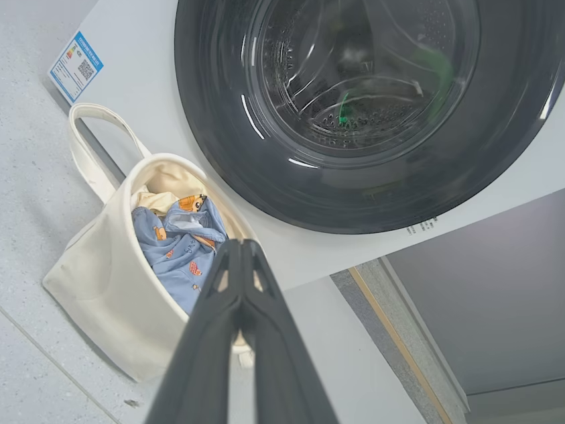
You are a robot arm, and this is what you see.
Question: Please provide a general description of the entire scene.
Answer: The photo shows a tilted view of a white front-loading washing machine with a large dark round door, standing on a pale speckled floor. In front of it is a cream-coloured fabric basket with handles, containing blue and pale yellow cloth items with small printed designs. The dark gripper extends into the view from the bottom edge, over the side of the basket.

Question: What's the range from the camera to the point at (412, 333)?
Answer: 161.9 centimeters

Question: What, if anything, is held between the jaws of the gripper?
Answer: Nothing apparent.

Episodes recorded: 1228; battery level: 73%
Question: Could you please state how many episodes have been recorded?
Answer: A total of 1228 episodes have been recorded.

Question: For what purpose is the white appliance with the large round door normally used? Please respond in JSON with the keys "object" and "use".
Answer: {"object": "washing machine", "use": "washing clothes and other laundry"}

